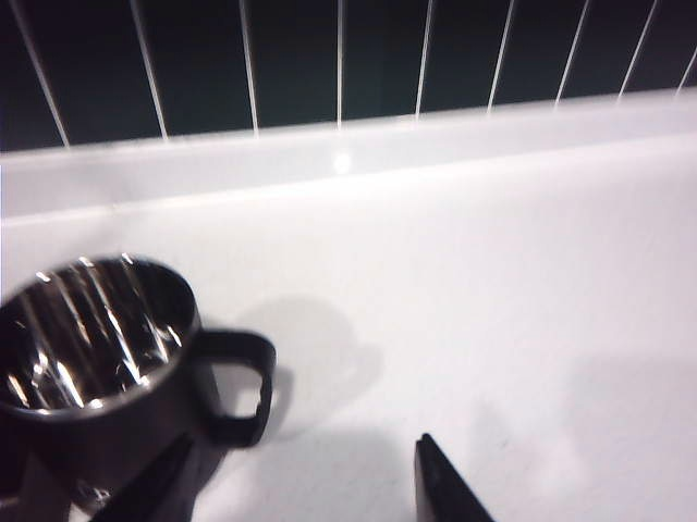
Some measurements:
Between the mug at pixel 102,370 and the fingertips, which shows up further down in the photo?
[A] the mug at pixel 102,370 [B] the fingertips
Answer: [B]
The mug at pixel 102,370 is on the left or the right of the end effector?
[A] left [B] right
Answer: [A]
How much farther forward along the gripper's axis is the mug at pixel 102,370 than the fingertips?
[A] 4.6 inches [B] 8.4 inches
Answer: [A]
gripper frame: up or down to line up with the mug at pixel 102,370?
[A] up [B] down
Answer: [B]
